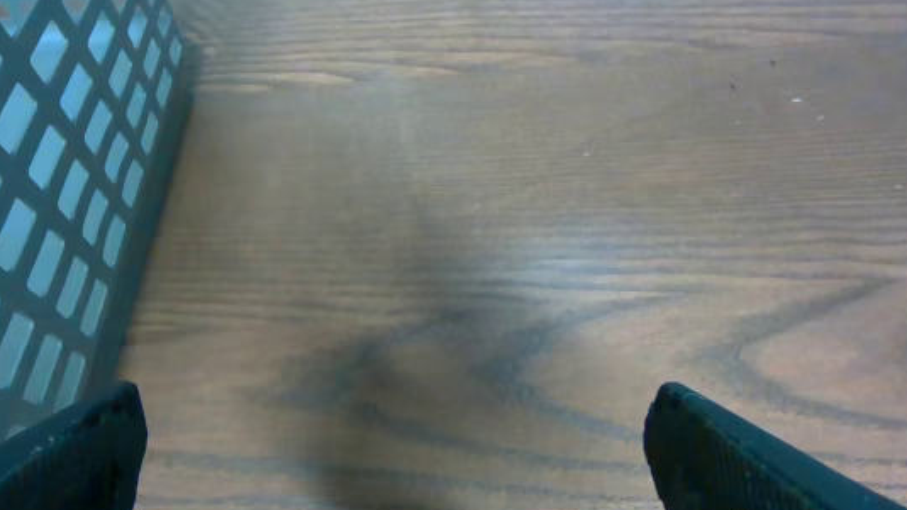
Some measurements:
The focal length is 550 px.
[request] Describe the move, relative to the hand, that would put the fingertips at the grey basket at [19, 97]. Give it in mm. Number only. Positive means right and up and forward.
[reply] (-141, +23, +132)
